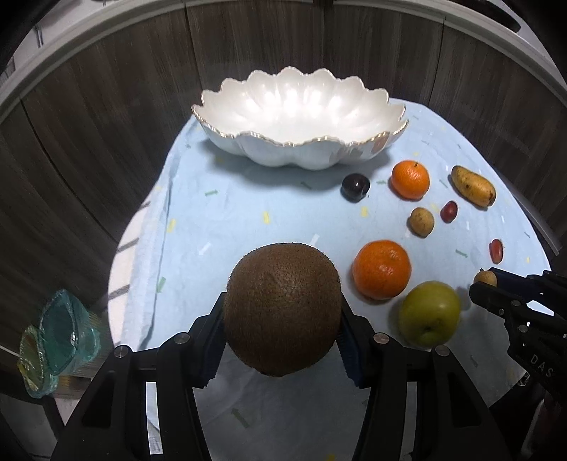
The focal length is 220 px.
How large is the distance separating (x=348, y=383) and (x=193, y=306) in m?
0.128

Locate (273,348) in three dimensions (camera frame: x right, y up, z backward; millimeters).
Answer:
(-3, -40, -74)

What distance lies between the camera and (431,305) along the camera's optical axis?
4.21 inches

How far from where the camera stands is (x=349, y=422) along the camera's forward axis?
0.103 m

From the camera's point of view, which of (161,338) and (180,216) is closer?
(161,338)

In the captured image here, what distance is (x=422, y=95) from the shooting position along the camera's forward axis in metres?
0.393

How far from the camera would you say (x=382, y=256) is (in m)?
0.137

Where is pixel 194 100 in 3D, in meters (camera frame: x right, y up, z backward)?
(-0.210, 0.341, -0.417)

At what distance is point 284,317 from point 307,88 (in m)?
0.393

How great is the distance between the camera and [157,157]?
1.490 ft

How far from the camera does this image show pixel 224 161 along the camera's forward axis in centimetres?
25.4

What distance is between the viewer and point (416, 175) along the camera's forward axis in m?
0.191

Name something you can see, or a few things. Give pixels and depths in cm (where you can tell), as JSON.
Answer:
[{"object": "green apple", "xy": [429, 312], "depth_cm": 10.7}, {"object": "scalloped white bowl", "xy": [248, 140], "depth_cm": 17.2}, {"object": "brown kiwi", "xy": [282, 309], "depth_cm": 7.6}, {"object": "small brown fruit", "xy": [486, 277]}, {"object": "pale blue cloth", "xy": [220, 213], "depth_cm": 20.7}]

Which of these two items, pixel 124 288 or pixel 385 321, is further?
pixel 124 288

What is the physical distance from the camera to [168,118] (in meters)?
0.406

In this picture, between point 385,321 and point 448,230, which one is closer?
point 385,321

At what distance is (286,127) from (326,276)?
27.7cm

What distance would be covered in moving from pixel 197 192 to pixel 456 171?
0.329 meters
